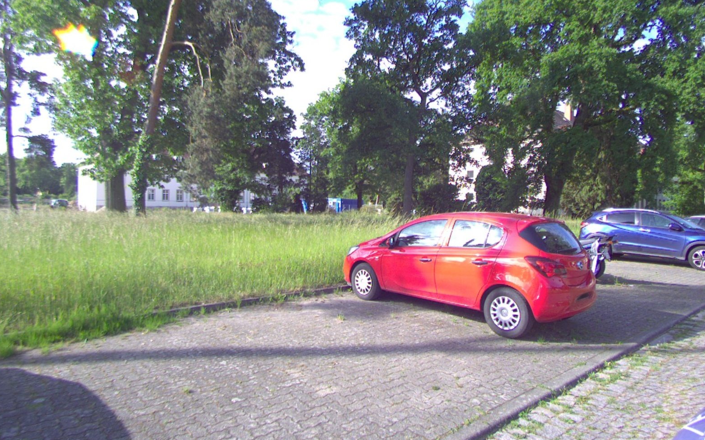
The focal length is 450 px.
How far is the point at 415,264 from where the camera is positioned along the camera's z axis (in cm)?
662

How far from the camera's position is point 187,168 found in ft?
71.3

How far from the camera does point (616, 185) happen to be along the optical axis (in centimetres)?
4849

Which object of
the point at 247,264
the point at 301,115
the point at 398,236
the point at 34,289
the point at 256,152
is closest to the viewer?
the point at 34,289

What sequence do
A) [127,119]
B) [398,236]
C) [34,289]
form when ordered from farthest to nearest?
1. [127,119]
2. [398,236]
3. [34,289]

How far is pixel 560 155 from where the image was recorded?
103ft

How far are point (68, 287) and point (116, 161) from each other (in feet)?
71.8

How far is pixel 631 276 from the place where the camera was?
1077 centimetres

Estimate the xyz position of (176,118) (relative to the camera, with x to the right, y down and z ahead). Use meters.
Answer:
(-9.81, -5.44, 24.55)

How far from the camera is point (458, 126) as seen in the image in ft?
95.0

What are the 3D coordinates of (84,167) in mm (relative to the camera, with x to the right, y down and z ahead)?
(-15265, -2853, 24949)

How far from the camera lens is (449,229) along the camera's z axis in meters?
6.38

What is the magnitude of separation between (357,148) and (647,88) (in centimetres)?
1879

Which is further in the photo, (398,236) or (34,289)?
(398,236)

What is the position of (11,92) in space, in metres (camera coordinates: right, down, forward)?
(-29.24, -10.54, 37.19)

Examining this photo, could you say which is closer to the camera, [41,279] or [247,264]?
[41,279]

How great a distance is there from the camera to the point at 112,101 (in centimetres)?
2641

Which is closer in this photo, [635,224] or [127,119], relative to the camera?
[635,224]

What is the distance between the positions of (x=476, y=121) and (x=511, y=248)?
26.8 metres

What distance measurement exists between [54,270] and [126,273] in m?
0.88

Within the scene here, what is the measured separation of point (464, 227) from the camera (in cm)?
640

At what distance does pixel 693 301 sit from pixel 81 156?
1077 inches

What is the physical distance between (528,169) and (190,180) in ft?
84.4
